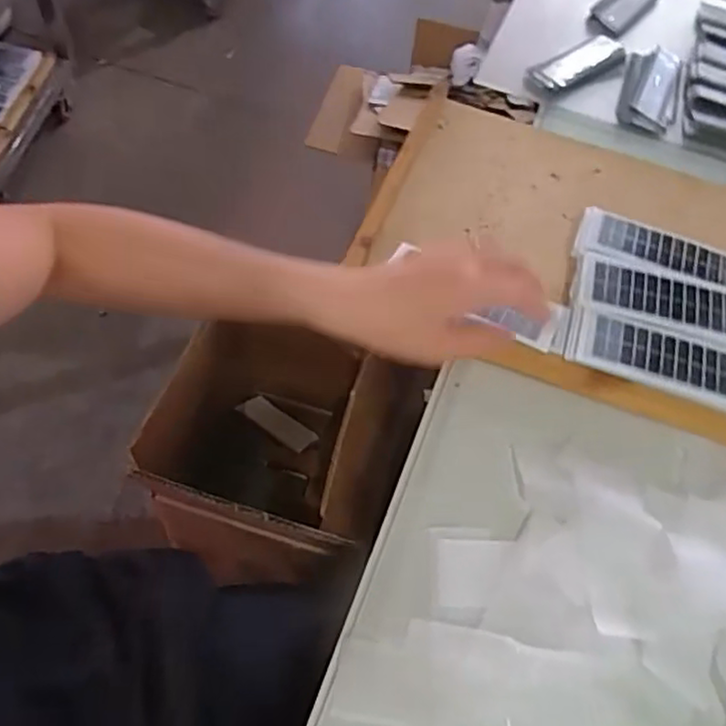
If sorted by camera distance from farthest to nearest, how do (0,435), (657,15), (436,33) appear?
(0,435), (436,33), (657,15)

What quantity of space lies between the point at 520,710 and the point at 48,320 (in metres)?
1.269

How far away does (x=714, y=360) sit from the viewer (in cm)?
49.7

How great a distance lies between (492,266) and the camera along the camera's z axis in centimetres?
42.7

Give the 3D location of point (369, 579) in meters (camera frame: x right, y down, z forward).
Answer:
(0.004, 0.137, 0.428)

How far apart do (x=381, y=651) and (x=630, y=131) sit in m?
0.588

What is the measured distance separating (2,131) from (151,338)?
624 millimetres

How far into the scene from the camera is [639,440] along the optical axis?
0.505 meters

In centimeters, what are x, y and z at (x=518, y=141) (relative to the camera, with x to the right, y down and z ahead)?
(15.6, -22.2, 65.0)

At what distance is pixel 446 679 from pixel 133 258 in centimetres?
31.5

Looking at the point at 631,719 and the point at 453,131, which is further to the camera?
the point at 453,131

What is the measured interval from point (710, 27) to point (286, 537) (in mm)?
820

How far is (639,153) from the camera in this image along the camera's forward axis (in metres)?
0.689

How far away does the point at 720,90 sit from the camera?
74.5 centimetres

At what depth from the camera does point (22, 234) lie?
38.7 centimetres

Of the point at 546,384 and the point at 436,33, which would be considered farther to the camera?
the point at 436,33

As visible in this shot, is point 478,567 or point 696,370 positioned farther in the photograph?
point 696,370

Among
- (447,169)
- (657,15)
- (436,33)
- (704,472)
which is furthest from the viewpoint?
(436,33)

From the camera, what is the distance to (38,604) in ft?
1.609

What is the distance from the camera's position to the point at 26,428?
4.265 feet

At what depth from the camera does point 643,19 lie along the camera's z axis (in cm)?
83.4

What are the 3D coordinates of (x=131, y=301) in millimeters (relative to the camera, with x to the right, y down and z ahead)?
(-146, -39, 427)

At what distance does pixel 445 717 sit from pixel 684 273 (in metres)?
0.384
